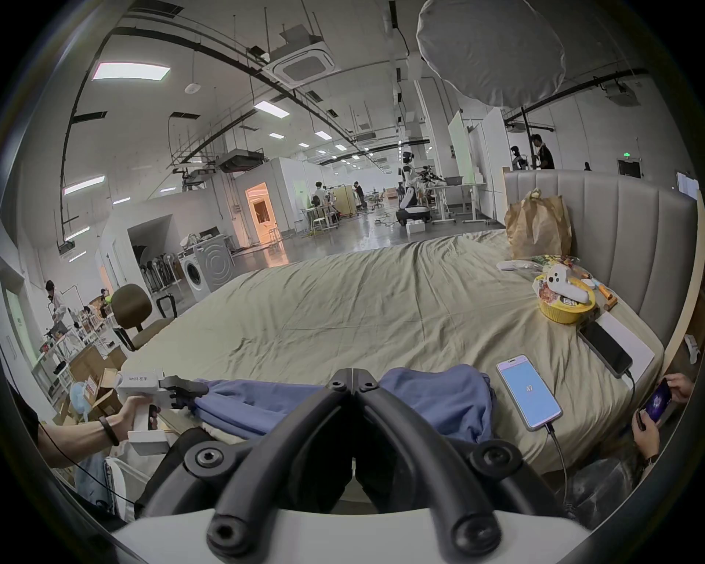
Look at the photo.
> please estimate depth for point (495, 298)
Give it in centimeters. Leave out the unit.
50.0
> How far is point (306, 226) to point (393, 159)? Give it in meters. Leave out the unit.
4.100
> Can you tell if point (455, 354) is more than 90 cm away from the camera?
No
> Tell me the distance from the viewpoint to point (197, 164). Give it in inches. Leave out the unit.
203.2
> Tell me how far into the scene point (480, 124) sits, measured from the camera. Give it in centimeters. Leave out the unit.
235.3
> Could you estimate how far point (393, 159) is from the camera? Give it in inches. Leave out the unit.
268.5
